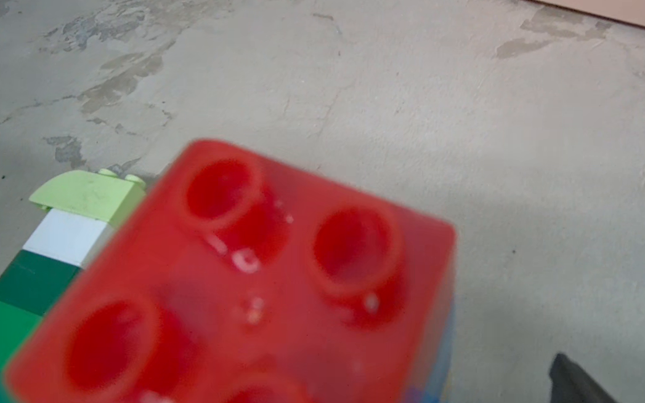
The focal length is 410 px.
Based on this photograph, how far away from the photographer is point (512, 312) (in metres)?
0.162

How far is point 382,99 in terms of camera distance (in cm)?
23.4

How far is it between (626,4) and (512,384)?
0.669ft

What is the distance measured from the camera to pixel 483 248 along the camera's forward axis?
6.96 inches

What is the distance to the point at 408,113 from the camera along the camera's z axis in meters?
0.224

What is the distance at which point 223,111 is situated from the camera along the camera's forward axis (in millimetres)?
257

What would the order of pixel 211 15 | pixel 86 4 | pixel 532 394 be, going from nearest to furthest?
pixel 532 394 → pixel 211 15 → pixel 86 4

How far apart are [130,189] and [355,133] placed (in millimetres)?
110

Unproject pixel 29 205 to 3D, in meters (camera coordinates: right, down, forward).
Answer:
(-0.158, 0.000, 0.253)

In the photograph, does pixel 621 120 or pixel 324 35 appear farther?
pixel 324 35

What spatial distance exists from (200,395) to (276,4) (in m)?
0.305

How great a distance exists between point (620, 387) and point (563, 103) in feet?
0.425

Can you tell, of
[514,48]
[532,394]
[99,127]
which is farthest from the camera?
[99,127]

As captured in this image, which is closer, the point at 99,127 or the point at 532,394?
the point at 532,394

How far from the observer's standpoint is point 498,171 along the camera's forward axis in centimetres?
19.3

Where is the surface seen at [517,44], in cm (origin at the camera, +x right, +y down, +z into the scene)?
(11.9, -8.9, 23.2)

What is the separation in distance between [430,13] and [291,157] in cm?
13.6

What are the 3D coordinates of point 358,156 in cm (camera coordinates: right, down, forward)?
(2.0, -2.3, 21.7)

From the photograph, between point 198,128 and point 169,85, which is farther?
point 169,85

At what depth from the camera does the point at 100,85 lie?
296 mm

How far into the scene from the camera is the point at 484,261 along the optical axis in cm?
17.4

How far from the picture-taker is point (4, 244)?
24.3 centimetres

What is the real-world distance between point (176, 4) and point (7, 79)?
0.126 metres
